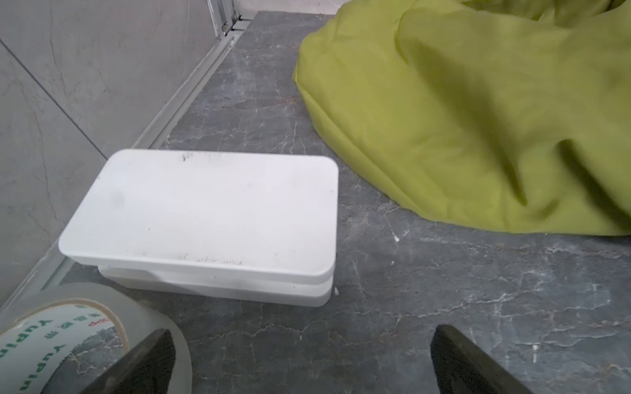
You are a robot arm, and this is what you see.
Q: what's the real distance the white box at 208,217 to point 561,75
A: 212 mm
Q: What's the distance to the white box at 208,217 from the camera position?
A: 134 mm
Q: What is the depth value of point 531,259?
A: 174 mm
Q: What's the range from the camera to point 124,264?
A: 128 mm
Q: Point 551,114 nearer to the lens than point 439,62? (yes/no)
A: yes
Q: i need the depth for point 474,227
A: 173 mm
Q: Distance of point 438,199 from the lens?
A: 177 mm
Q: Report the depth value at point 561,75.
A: 160 mm
